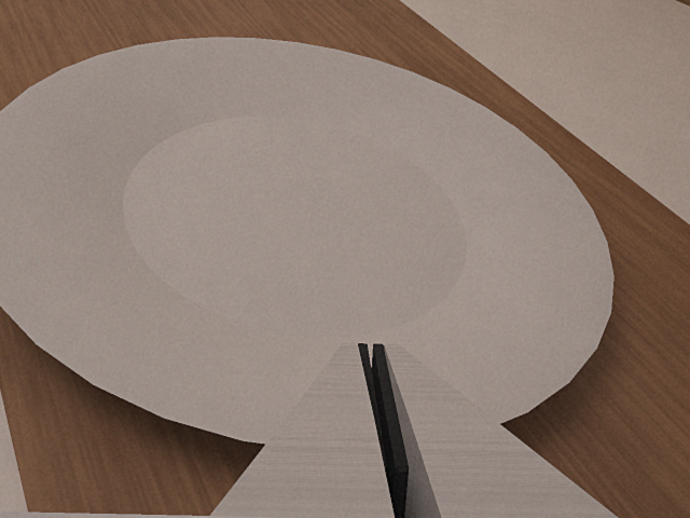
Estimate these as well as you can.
Point [79, 475] lies at roughly 0.155 meters from the camera.
The range from the camera to point [566, 240] is 0.240 meters.
The estimated depth of the plate at pixel [279, 231] from the camera is 0.229 meters.
